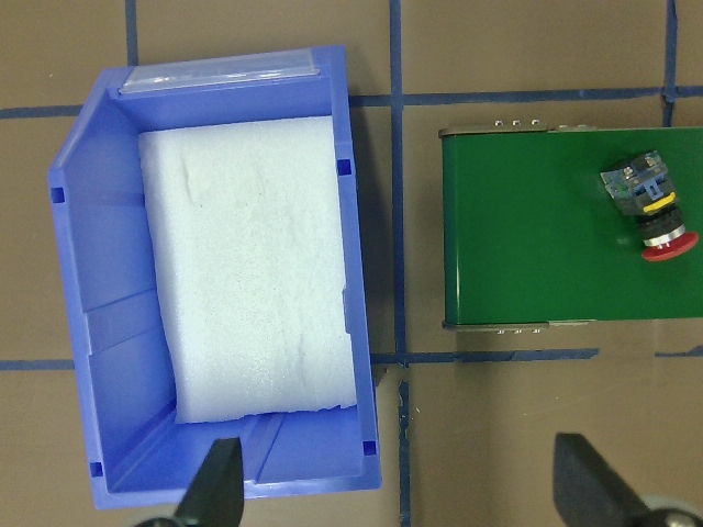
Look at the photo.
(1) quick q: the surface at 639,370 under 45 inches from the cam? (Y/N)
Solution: Y
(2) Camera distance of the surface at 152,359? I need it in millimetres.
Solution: 430 millimetres
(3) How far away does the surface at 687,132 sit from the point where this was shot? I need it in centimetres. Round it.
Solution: 39 centimetres
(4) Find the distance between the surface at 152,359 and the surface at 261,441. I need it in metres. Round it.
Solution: 0.12 metres
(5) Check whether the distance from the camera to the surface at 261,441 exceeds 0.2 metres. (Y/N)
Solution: Y
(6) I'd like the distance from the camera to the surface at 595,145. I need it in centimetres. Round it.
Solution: 40 centimetres
